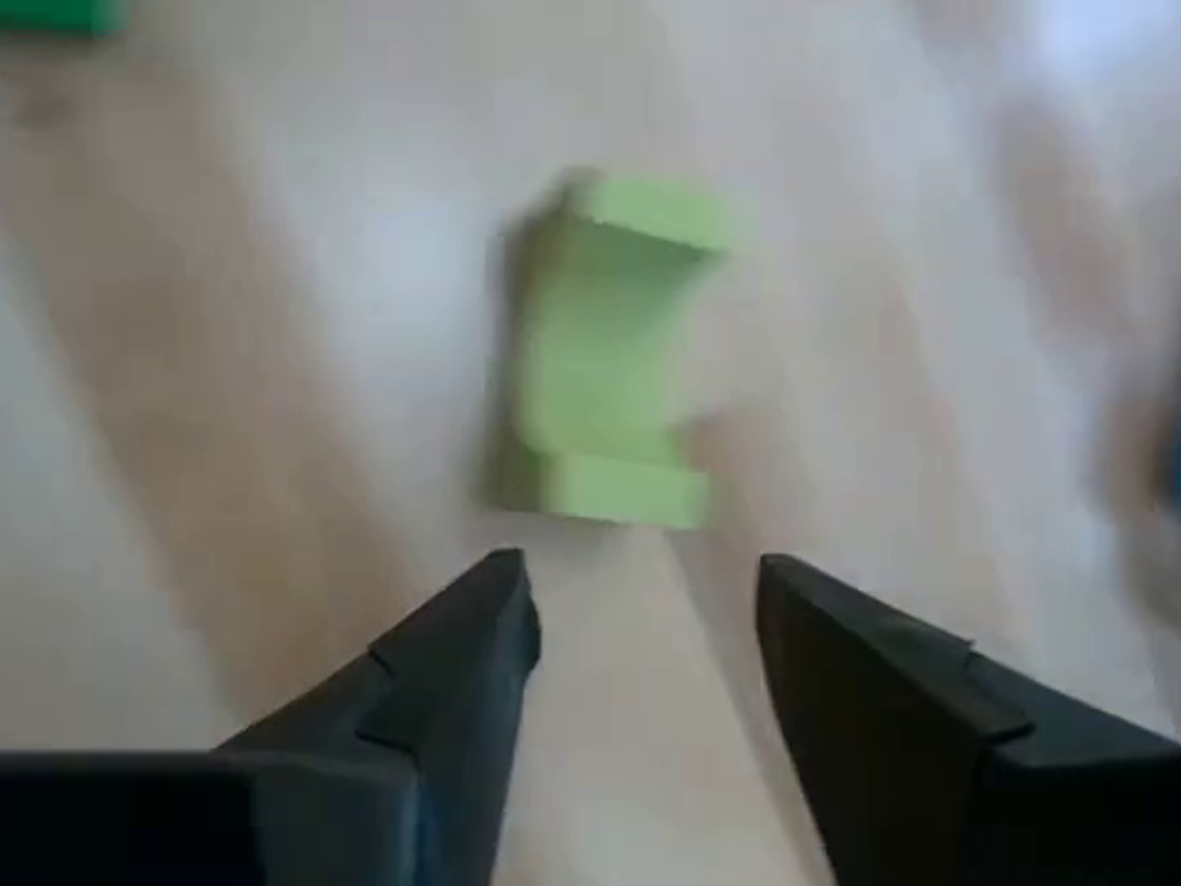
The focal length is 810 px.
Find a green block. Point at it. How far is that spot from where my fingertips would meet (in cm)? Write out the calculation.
Where the fingertips would meet: pixel (651, 585), depth ≈ 10.9 cm
Green block: pixel (631, 235), depth ≈ 14.0 cm
Ahead = object depth − fingertip depth = 14.0 − 10.9 = 3.1 cm
Right of the fingertips ≈ 0.0 cm
Down from the fingertips ≈ -5.6 cm
Straight-line distance = √(ahead² + right² + down²) = √(3.1² + 0.0² + (-5.6)²) = 6.4 cm
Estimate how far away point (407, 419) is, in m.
0.151
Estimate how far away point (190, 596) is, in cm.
13.5
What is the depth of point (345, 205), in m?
0.148
